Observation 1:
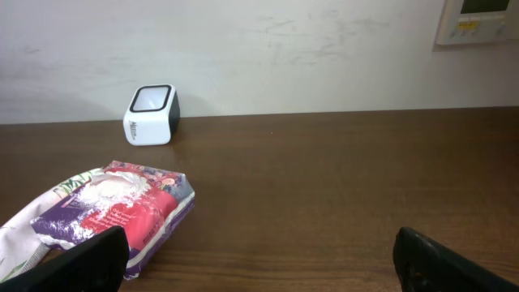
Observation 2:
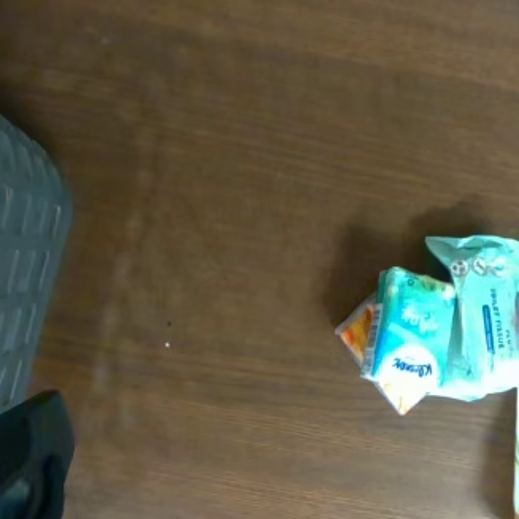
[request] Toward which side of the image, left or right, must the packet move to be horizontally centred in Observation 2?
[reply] Left
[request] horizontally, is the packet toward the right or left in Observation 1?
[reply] Left
